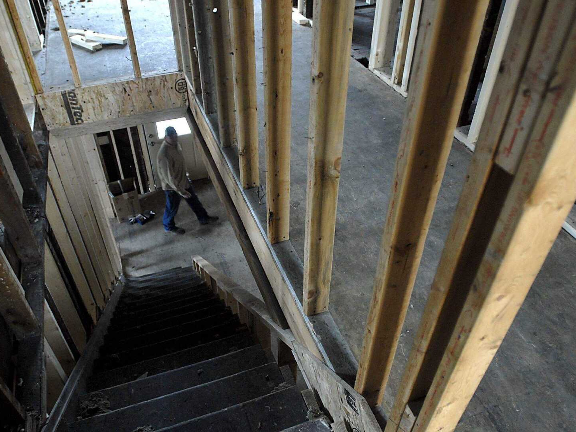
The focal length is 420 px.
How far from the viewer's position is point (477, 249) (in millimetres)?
850

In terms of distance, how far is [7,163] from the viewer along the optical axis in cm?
292

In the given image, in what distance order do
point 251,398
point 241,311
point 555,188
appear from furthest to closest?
point 241,311 > point 251,398 > point 555,188

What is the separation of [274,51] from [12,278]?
1.64 m

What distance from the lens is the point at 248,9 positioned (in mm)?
2012

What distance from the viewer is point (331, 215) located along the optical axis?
1647mm

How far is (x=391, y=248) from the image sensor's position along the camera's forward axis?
1.10m

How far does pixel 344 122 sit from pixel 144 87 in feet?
11.4

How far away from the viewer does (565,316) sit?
6.58 feet

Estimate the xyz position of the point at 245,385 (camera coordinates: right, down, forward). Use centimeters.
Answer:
(-27, 105, 263)

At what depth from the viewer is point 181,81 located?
4465mm

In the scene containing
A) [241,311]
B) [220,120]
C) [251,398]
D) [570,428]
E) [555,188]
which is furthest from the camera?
[241,311]

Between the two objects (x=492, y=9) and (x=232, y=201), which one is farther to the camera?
(x=232, y=201)

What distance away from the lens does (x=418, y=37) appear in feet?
2.60

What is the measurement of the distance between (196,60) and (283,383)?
108 inches

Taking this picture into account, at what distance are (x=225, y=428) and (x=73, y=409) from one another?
101 cm

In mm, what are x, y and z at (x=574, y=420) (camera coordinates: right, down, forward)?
(1098, 785, 1650)

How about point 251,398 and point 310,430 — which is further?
point 251,398

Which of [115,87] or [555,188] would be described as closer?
[555,188]

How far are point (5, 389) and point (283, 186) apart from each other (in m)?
1.48

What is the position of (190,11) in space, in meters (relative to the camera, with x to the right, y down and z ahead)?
(-0.73, -1.53, 3.16)

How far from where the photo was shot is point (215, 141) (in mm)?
3471

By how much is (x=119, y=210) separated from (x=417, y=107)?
23.9 ft
